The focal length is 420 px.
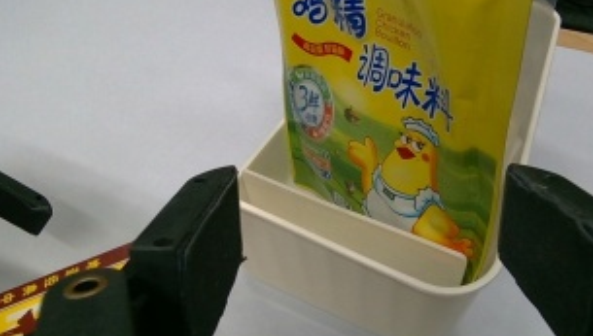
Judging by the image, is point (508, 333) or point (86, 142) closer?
point (508, 333)

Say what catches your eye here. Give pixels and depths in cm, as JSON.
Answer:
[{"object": "cream bin", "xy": [360, 270], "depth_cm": 17.3}, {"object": "yellow pouch", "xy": [399, 76], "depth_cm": 17.0}]

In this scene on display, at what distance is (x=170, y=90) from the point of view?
0.396 meters

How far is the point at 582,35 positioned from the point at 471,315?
37.8 centimetres

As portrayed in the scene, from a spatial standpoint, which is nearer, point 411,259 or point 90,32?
point 411,259

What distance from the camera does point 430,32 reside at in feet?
0.442

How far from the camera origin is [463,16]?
4.71 inches

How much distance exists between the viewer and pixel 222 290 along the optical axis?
8.5 centimetres

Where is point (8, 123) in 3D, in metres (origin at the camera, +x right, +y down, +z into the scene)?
(-0.244, -0.038, 0.380)

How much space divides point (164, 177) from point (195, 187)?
0.245m

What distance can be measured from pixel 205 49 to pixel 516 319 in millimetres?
364

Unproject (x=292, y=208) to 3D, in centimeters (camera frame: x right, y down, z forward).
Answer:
(-0.2, 2.2, 23.4)

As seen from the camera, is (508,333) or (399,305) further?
(508,333)

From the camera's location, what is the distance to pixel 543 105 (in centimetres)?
34.3

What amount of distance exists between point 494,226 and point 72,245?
0.258 m

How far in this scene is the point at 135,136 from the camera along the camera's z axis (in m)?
0.355

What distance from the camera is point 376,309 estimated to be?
0.646 ft

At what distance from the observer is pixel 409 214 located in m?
0.200
